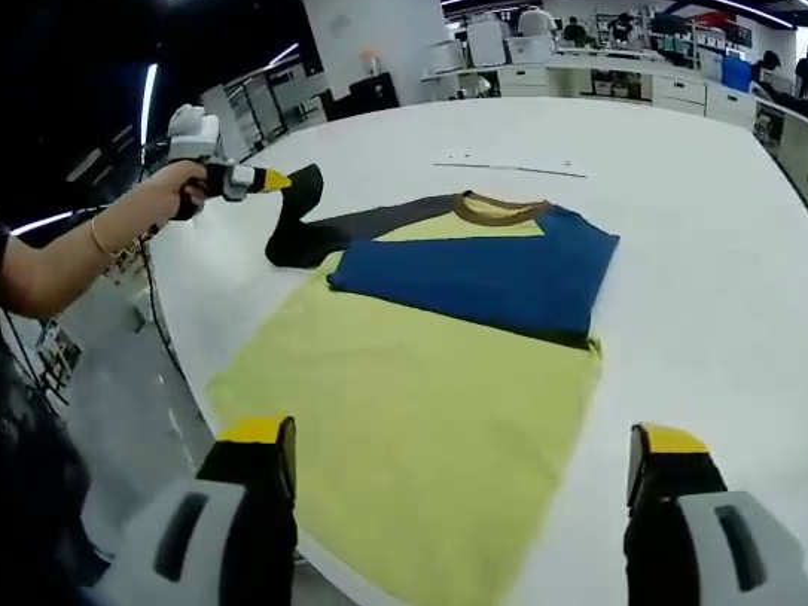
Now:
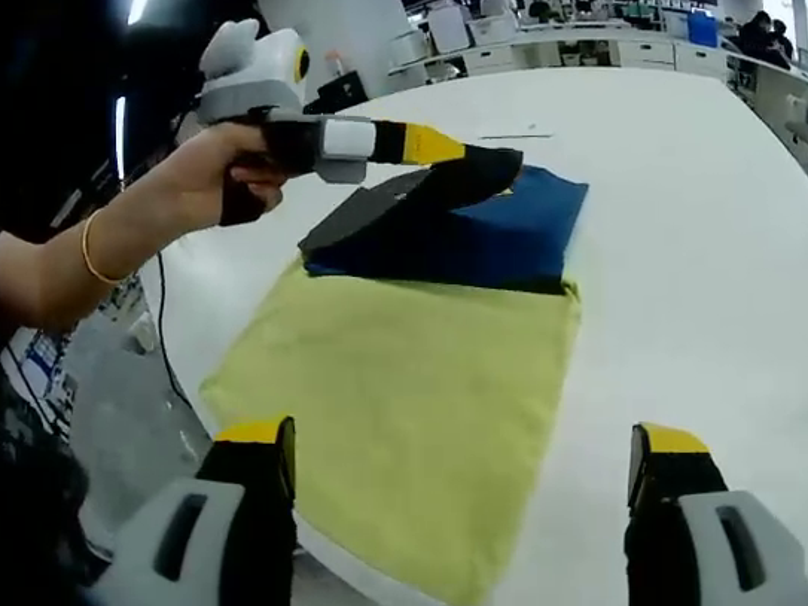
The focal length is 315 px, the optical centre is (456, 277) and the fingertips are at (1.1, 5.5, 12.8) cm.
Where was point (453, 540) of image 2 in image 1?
[454, 570]
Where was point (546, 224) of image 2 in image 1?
[576, 275]
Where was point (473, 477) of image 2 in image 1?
[481, 516]
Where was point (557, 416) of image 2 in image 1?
[568, 469]
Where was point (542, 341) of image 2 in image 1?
[561, 393]
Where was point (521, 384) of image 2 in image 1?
[535, 432]
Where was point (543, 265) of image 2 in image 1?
[570, 318]
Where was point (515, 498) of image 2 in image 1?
[519, 539]
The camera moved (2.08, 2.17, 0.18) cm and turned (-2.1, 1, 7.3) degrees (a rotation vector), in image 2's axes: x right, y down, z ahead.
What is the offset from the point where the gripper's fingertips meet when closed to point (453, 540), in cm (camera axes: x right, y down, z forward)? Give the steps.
Same point in image 1: (454, 570)
Lens distortion: too large to triangulate
Depth ≈ 13.6 cm
Right of the camera ≈ -0.2 cm
Down from the camera ≈ 15.3 cm
From the fingertips = (right, down, depth) - fingertips = (-0.2, 15.3, 13.6) - (1.1, 5.5, 12.8) = (-1.3, 9.8, 0.8) cm
Between the fingers? no
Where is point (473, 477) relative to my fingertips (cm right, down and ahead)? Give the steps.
Same point in image 1: (481, 516)
Lens distortion: too large to triangulate
Depth ≈ 16.2 cm
Right of the camera ≈ 1.0 cm
Down from the camera ≈ 12.0 cm
From the fingertips = (right, down, depth) - fingertips = (1.0, 12.0, 16.2) - (1.1, 5.5, 12.8) = (-0.1, 6.5, 3.4) cm
Between the fingers? no
